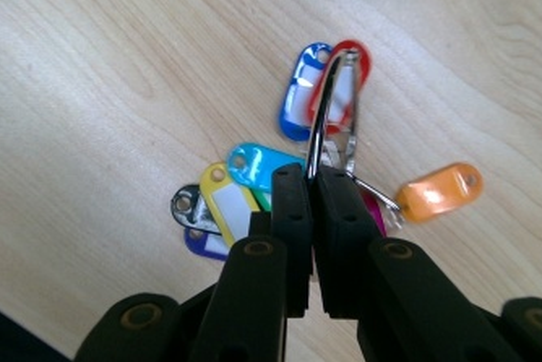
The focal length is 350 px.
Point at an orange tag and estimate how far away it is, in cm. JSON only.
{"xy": [447, 189], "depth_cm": 19.2}
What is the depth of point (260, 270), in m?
0.068
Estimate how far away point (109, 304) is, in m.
0.185
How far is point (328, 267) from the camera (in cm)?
8.1
